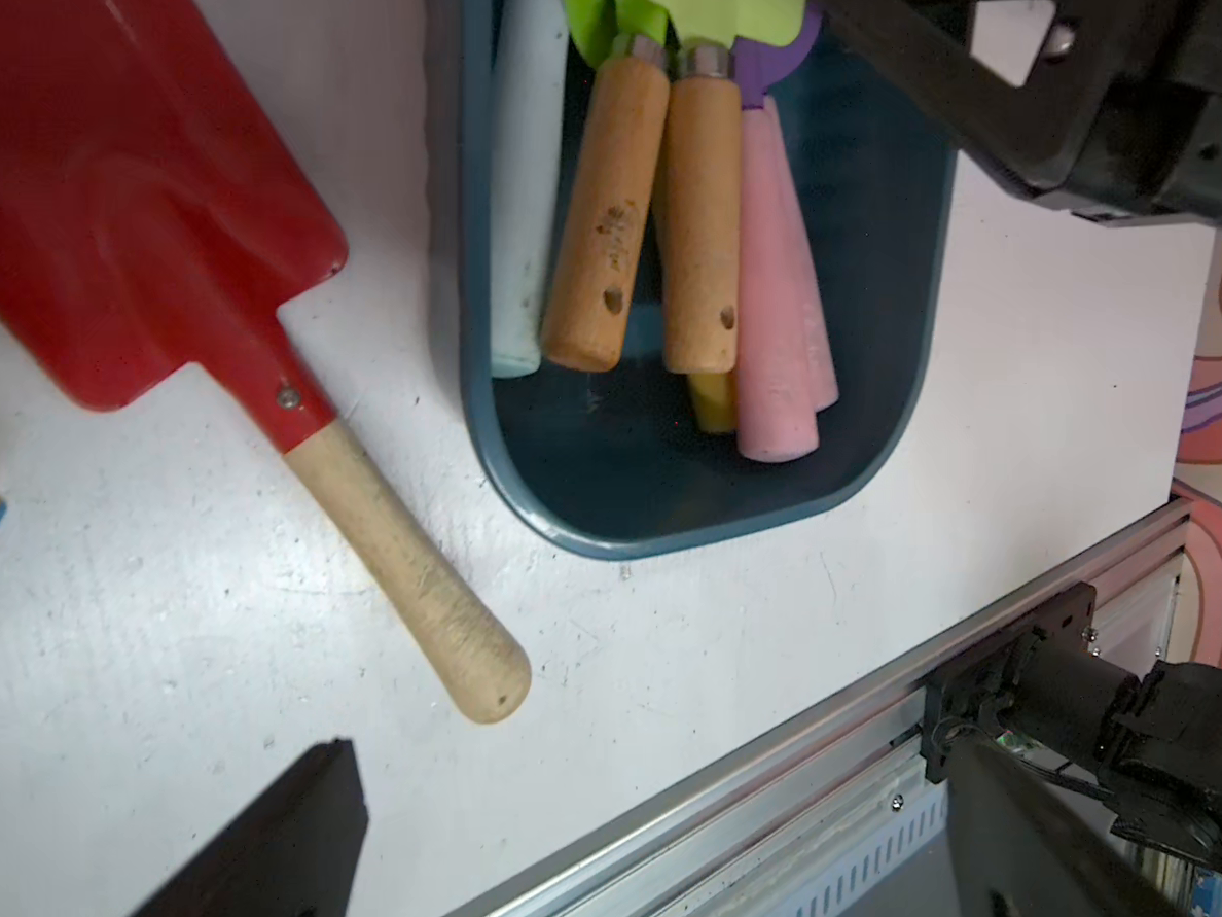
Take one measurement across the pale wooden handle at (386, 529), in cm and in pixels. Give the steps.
Actual size ≈ 8.6 cm
Endpoints: (319, 432), (512, 710)
Size in pixels = √((512 - 319)² + (710 - 432)²) = 338 px
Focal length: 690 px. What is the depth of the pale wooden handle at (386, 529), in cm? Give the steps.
Distance from the camera = focal length × actual size / size in pixels = 690 × 8.6 / 338 = 17.6 cm
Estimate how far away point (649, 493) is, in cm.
20.5
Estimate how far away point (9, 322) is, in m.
0.145
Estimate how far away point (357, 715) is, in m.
0.212
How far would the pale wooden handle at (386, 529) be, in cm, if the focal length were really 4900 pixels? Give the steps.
Distance from the camera = focal length × actual size / size in pixels = 4900 × 8.6 / 338 = 124.7 cm
